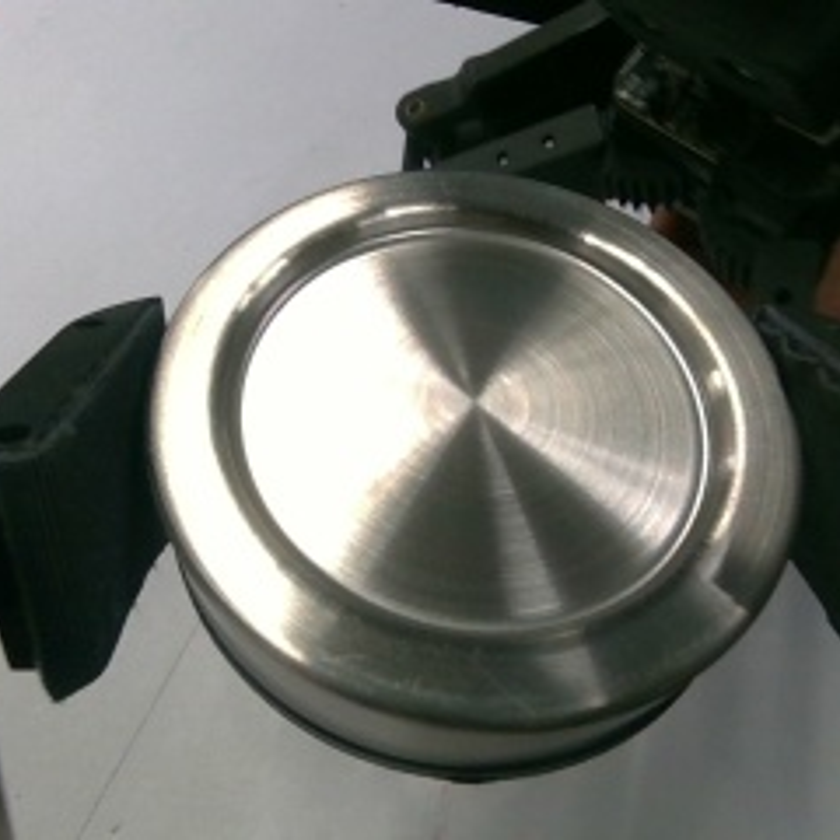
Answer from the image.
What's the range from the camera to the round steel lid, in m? 0.085 m
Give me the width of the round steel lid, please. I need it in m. 0.071 m
